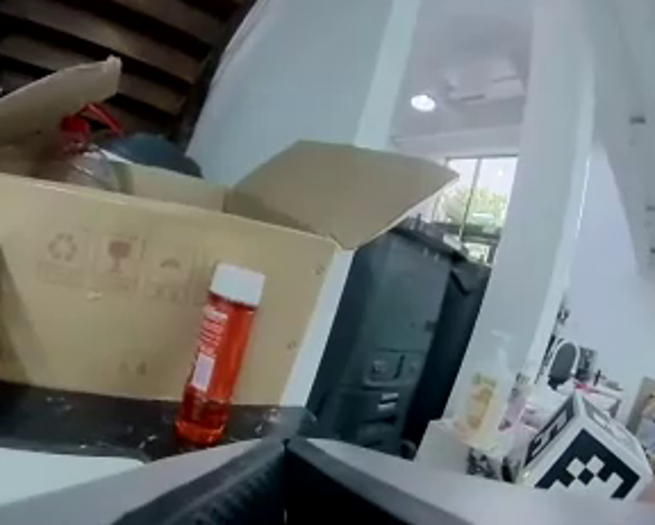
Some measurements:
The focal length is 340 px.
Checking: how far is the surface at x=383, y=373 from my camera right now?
About 1.129 meters.
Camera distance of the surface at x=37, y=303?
About 0.298 meters.
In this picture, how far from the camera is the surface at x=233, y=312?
About 0.360 meters.
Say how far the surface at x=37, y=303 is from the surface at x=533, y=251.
About 1.446 meters.
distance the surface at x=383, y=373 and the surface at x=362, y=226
About 0.749 meters.
